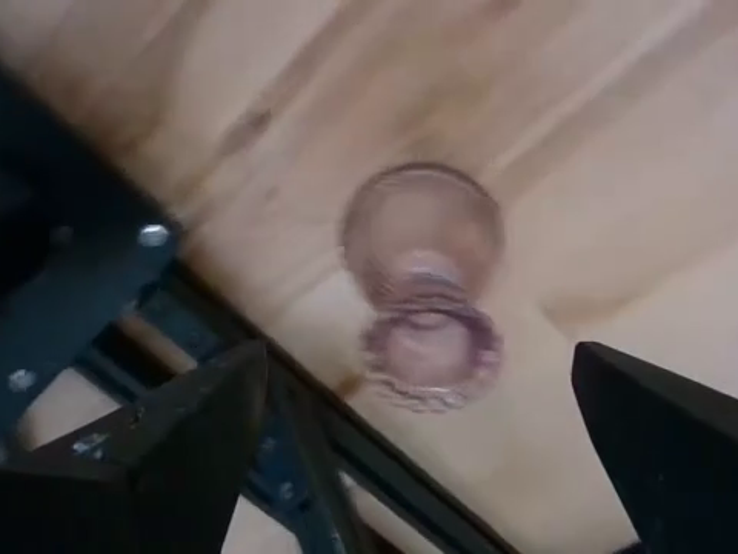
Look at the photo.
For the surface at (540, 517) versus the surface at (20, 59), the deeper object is the surface at (540, 517).
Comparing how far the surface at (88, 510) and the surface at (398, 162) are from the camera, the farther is the surface at (398, 162).
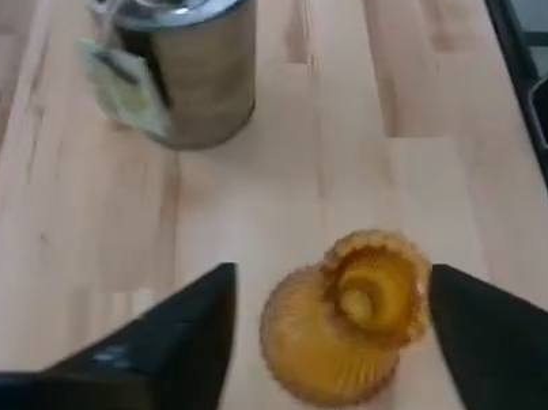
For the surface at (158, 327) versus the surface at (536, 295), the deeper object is the surface at (536, 295).
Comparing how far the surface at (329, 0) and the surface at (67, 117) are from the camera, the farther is the surface at (329, 0).
